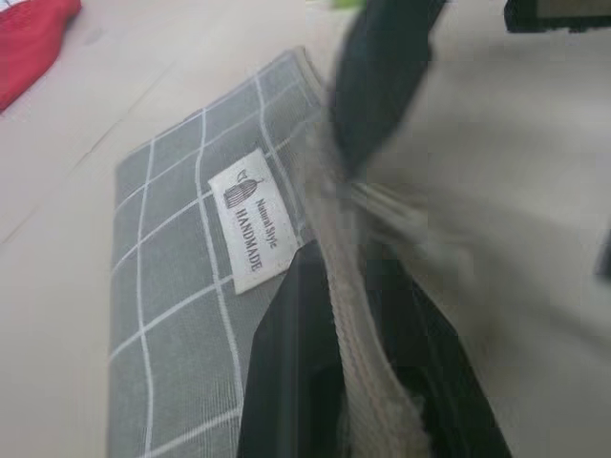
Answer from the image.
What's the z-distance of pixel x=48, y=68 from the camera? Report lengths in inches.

15.3 in.

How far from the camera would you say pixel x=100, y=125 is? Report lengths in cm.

28.0 cm.

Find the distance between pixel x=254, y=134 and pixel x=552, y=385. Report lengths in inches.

5.8 in.

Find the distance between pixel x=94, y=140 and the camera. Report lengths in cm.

26.8 cm.

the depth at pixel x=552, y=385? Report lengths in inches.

3.9 in.

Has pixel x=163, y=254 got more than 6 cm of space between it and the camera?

Yes.

